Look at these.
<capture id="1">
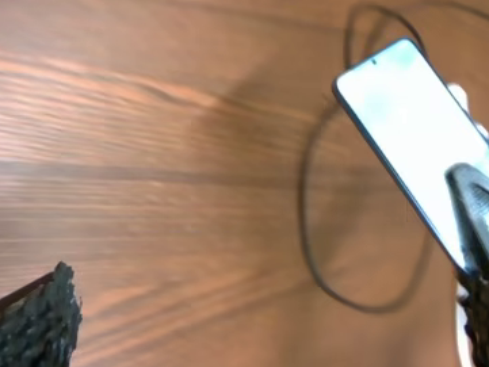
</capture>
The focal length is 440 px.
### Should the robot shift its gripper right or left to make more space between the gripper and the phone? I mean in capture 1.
Left

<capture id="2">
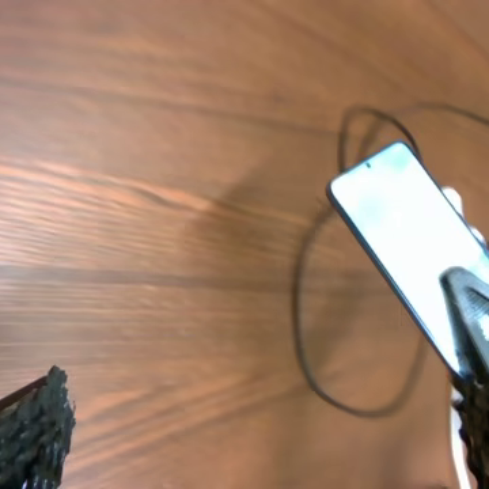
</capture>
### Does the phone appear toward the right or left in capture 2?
Right

